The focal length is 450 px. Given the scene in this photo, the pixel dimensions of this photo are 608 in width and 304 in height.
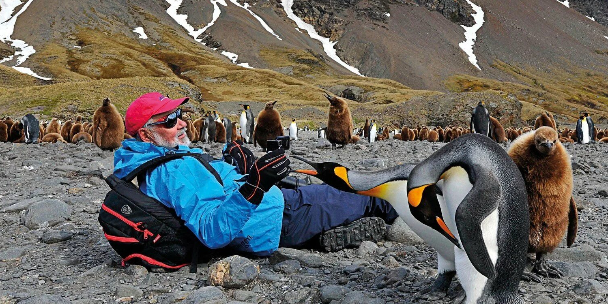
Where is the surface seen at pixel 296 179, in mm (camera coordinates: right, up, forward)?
(-54, -197, 3261)

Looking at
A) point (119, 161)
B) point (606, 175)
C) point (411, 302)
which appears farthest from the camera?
point (606, 175)

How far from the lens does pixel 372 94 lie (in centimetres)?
6067

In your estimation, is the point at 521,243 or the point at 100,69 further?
the point at 100,69

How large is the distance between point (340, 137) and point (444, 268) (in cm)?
1055

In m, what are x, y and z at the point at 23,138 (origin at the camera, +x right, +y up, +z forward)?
(-9.19, 0.44, 15.21)

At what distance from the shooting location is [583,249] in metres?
3.17

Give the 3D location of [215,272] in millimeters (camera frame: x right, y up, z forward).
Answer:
(-537, -732, 2760)

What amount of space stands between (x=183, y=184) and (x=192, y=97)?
1204 inches

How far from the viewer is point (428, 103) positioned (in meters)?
34.0

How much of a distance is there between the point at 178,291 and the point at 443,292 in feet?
4.92

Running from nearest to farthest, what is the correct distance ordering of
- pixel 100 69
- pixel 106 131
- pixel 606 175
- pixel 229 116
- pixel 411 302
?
1. pixel 411 302
2. pixel 606 175
3. pixel 106 131
4. pixel 229 116
5. pixel 100 69

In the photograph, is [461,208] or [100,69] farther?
[100,69]

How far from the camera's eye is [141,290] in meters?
2.71

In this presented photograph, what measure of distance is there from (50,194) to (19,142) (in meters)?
11.1

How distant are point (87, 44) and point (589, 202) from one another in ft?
286

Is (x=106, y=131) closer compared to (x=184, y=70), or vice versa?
(x=106, y=131)

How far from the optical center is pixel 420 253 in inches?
132

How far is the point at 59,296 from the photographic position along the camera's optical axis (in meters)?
2.46

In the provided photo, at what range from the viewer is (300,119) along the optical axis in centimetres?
4287

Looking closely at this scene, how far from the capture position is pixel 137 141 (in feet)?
10.4

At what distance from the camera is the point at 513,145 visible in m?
3.06

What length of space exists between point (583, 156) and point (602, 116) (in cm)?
5727
